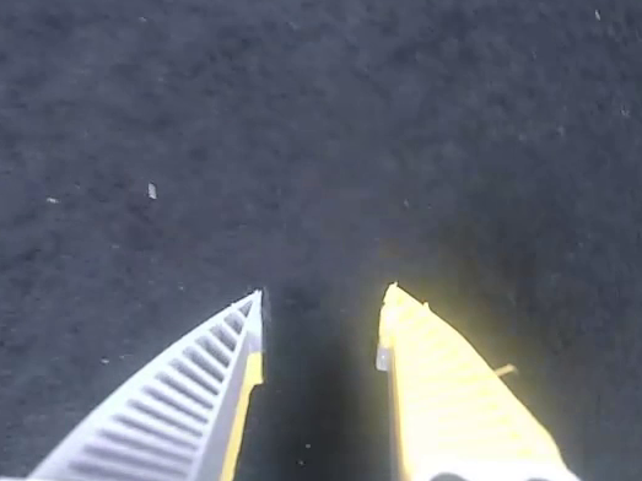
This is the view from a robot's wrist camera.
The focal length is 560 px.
How far back from the lens is point (378, 112)? approximately 14 cm
Estimate the camera's range to point (193, 466). approximately 8 cm
Estimate the camera's range to point (610, 161). approximately 16 cm
Compute the depth of point (508, 203) in camera coordinates. approximately 15 cm
